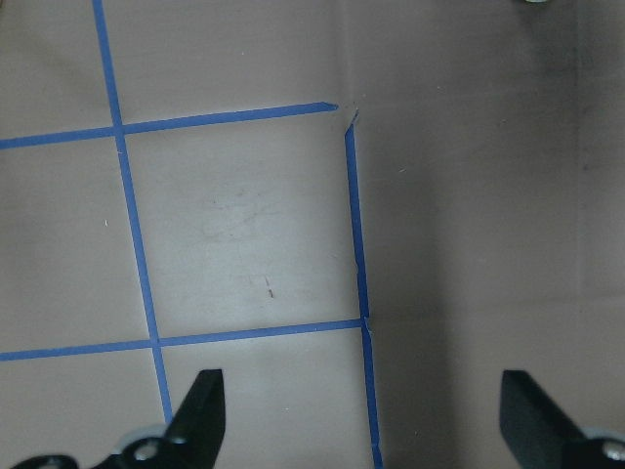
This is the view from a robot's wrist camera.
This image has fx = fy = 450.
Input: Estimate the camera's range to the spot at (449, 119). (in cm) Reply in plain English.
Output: From where the picture was taken, the spot at (449, 119) is about 48.0 cm away.
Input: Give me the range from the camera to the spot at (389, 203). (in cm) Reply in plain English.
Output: The distance between the lens and the spot at (389, 203) is 49.7 cm.
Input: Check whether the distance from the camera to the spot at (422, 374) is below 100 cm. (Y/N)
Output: Y.
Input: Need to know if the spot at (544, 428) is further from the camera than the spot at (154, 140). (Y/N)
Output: N.
